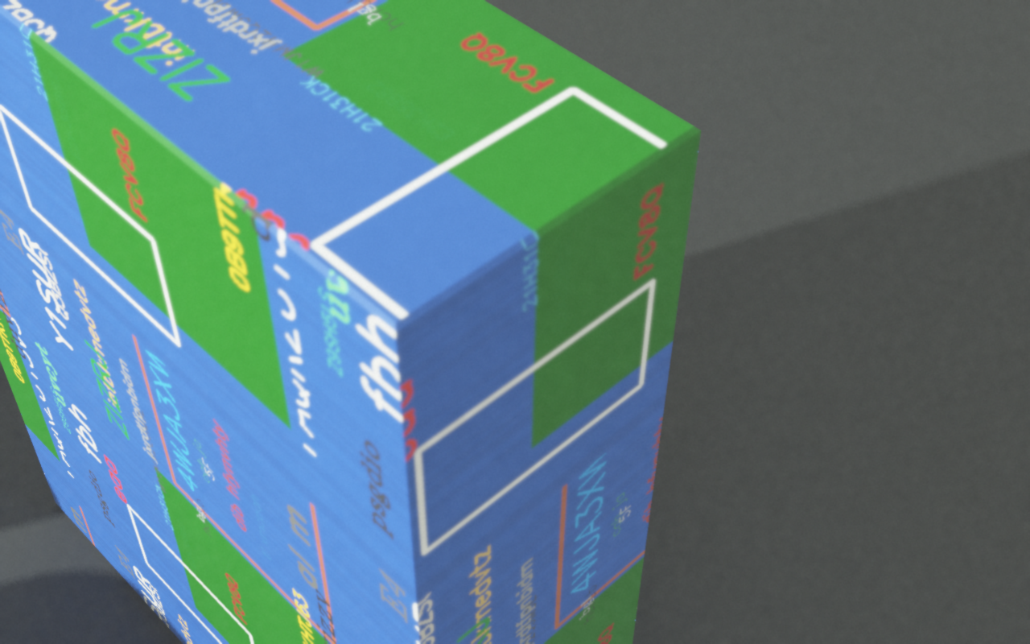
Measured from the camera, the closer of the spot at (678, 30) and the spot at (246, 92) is the spot at (246, 92).
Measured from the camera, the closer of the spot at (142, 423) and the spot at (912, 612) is the spot at (142, 423).
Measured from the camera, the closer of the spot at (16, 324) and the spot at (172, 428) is the spot at (172, 428).
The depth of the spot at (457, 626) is 23.7cm.
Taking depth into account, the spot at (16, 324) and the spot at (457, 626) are 14.9cm apart.
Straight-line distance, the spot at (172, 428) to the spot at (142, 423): 1.7cm.
